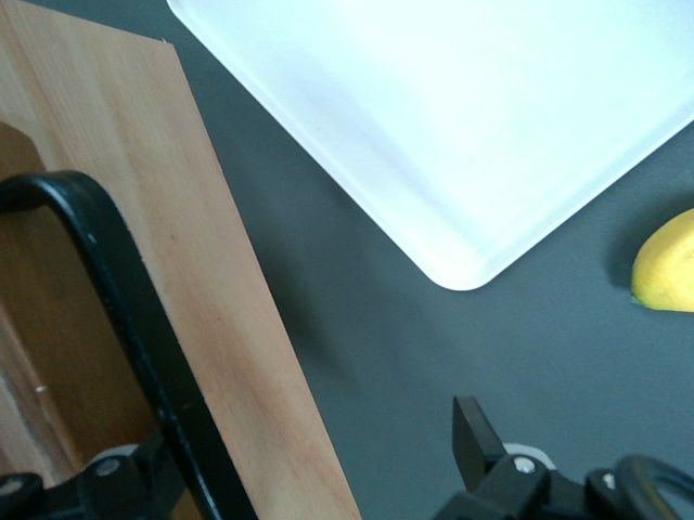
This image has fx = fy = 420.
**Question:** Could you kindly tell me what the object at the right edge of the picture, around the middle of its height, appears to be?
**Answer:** A yellow lemon

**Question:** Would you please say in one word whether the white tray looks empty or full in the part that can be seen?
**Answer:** Empty

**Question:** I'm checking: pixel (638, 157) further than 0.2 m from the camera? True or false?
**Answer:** true

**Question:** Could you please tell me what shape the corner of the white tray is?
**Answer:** The corner of the white tray is rounded.

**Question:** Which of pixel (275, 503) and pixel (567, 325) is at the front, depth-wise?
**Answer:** pixel (275, 503)

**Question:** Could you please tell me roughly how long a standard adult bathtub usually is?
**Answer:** About 1.5 metres

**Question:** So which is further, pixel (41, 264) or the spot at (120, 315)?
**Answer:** pixel (41, 264)

